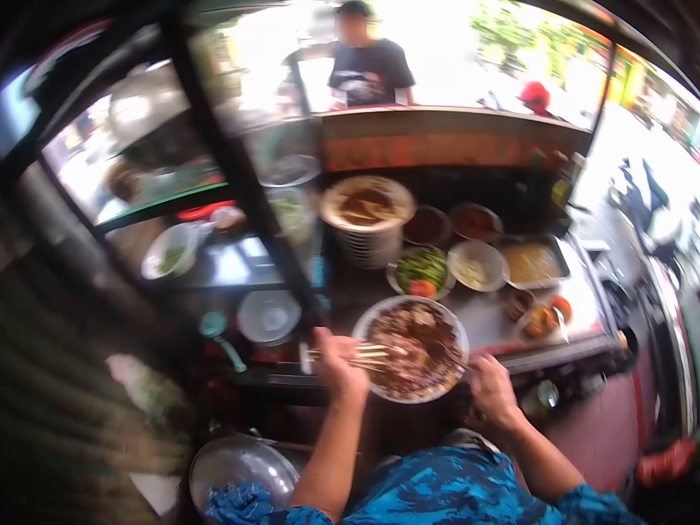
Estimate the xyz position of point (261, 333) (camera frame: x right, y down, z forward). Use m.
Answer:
(-0.211, 0.169, 0.602)

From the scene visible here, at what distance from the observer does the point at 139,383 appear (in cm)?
46.3

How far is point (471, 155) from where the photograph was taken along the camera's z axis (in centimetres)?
65.7

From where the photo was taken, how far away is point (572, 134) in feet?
1.647

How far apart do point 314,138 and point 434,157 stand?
331 mm

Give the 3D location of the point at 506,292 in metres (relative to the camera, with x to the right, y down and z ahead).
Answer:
(0.423, 0.079, 0.636)

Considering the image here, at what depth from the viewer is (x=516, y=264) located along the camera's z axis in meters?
0.628

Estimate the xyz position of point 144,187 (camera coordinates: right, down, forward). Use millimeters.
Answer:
(-385, -142, 378)

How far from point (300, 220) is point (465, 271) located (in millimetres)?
437

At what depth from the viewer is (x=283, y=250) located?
0.415m

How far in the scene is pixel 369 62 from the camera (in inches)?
40.77

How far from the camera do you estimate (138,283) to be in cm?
47.4

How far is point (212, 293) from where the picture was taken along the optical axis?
655mm

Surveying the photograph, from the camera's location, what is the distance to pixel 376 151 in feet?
2.241
